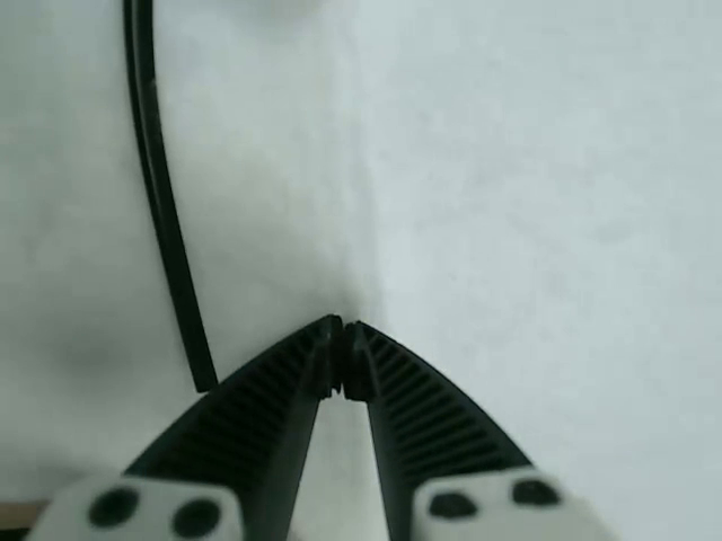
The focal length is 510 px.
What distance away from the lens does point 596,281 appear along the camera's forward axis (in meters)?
0.125

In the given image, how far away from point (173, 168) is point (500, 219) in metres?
0.073

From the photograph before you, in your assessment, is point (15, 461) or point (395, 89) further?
point (15, 461)

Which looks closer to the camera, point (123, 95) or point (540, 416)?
point (123, 95)

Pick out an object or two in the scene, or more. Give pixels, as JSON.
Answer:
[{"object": "black cable", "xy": [170, 225]}]

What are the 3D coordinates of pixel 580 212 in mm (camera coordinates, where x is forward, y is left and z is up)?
(118, -48, 14)

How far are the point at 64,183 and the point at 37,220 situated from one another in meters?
0.011

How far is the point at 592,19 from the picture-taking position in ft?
0.343

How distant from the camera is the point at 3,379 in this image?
0.395 ft

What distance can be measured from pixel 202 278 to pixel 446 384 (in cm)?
5.9

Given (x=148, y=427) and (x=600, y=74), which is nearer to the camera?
(x=600, y=74)

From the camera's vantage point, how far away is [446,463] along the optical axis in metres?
0.084

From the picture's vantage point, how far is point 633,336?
5.17 inches

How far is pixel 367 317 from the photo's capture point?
12.3 cm

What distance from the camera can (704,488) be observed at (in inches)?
5.97

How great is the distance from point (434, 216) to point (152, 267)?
0.065 meters

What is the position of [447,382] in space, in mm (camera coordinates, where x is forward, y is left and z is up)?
(102, -15, -22)

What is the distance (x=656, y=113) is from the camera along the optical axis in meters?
0.112
